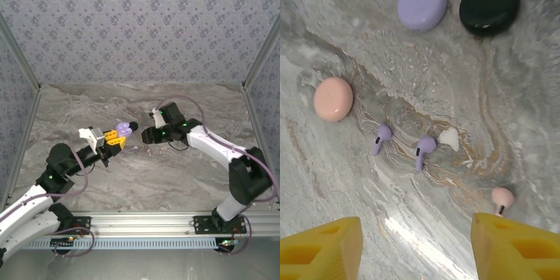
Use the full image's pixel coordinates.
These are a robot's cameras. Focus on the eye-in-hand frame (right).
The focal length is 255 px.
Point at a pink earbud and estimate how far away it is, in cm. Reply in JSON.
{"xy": [502, 198], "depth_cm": 19.1}
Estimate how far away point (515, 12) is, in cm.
19.8
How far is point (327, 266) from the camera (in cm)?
6.1
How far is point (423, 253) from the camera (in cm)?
22.6
